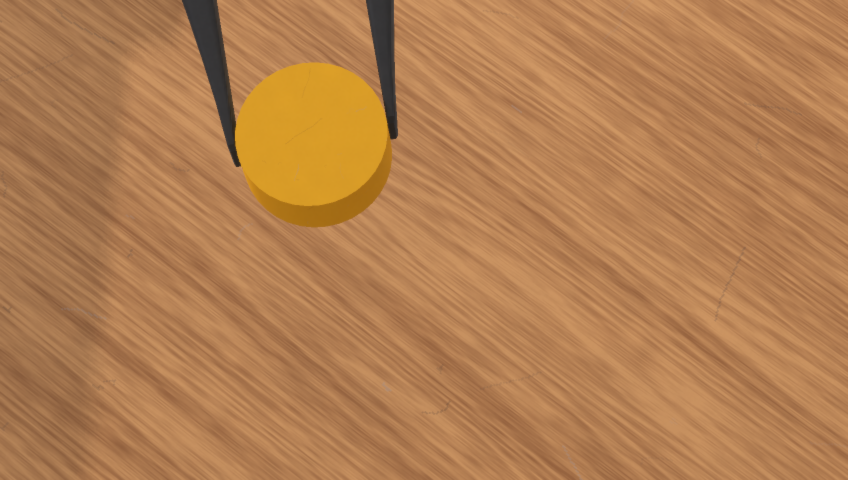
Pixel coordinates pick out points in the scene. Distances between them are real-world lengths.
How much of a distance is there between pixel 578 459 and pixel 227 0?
24.0 centimetres

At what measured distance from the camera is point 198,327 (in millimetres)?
1011

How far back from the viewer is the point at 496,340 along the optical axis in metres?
1.01

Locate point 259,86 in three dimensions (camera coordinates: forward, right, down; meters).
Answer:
(0.795, -0.050, -0.047)

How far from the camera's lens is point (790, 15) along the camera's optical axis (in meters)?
1.06

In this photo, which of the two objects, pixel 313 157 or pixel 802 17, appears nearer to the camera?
pixel 313 157

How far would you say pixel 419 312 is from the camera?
1.01m

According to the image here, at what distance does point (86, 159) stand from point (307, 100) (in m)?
0.27

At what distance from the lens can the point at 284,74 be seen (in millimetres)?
796

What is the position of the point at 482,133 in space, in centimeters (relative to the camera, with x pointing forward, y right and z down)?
(104.2, 2.3, -4.2)

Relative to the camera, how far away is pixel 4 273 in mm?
1020

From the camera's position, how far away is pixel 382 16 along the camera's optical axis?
801 mm

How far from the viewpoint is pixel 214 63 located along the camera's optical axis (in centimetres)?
79.9

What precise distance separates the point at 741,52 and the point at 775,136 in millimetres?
39

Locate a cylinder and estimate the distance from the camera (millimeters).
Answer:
(314,144), 788 millimeters

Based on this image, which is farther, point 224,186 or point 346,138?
point 224,186

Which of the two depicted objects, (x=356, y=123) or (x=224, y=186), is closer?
(x=356, y=123)

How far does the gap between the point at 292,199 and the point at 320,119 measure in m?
0.03
